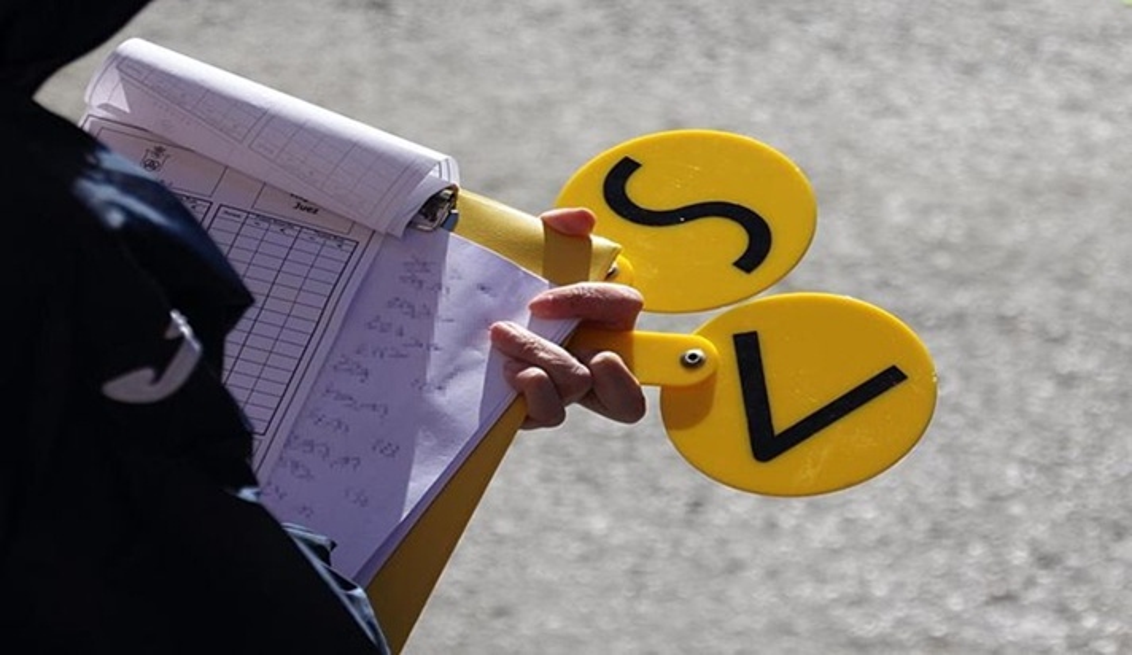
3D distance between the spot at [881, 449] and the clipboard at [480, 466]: 0.7 feet
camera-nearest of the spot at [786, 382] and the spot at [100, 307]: the spot at [100, 307]
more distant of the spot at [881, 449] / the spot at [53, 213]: the spot at [881, 449]
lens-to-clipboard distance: 4.8 feet
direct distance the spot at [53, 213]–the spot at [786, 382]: 1.7 feet
